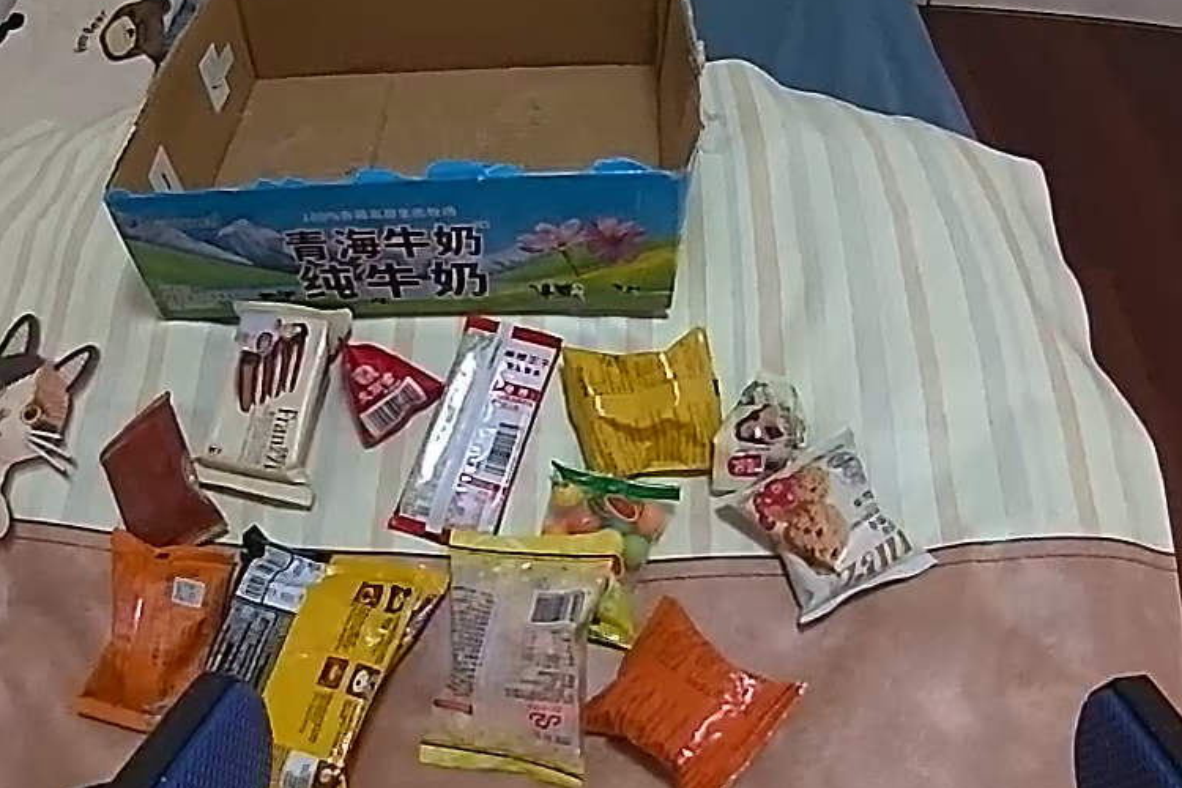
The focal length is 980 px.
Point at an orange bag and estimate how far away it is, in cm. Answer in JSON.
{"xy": [681, 702], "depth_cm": 45.1}
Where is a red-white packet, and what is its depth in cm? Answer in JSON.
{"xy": [383, 390], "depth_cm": 53.8}
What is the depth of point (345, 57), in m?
0.67
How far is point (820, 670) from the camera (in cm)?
47.2
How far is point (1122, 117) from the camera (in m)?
1.91
